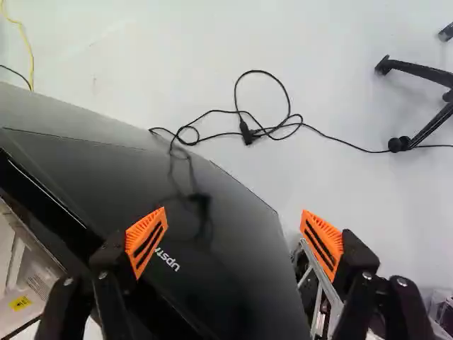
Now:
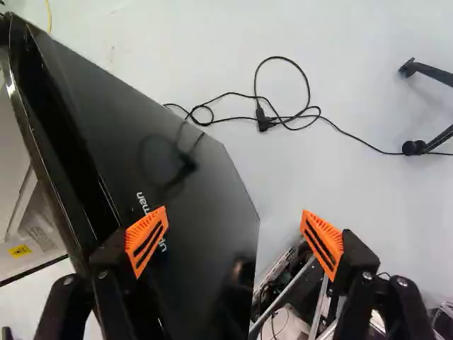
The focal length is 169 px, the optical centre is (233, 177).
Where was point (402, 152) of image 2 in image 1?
[388, 149]
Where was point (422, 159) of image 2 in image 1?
[409, 154]
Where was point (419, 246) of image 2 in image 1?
[418, 240]
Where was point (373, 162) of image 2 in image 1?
[360, 162]
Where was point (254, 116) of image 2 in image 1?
[238, 130]
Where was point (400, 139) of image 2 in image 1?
[385, 136]
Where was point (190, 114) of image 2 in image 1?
[176, 135]
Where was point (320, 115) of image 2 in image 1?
[302, 123]
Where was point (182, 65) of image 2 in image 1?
[163, 89]
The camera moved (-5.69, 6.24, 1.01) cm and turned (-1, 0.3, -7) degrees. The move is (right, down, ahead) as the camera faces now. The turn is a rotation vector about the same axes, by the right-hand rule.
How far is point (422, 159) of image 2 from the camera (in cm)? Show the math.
Match in image 1: (409, 154)
Lens distortion: too large to triangulate
Depth by eye ≈ 78.0 cm
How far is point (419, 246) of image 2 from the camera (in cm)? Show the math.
Match in image 1: (418, 240)
Lens distortion: too large to triangulate
Depth by eye ≈ 79.1 cm
